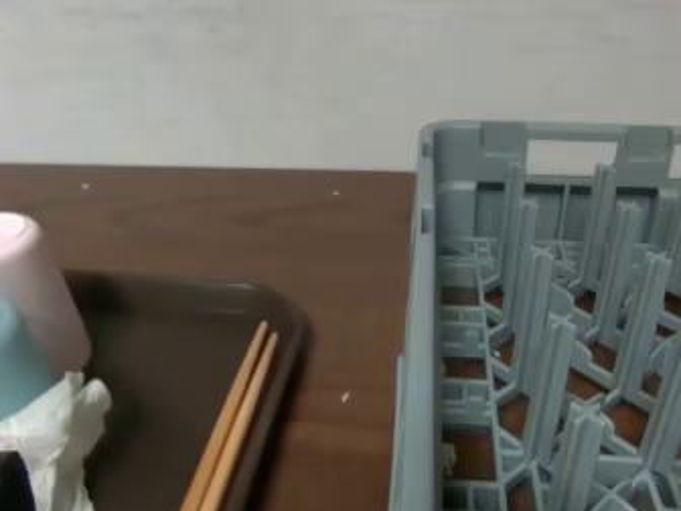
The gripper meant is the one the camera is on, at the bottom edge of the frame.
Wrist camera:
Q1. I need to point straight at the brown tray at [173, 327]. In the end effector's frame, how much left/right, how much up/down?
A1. 12.0 centimetres to the left, then 13.0 centimetres down.

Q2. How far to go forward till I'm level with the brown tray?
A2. 27.7 centimetres.

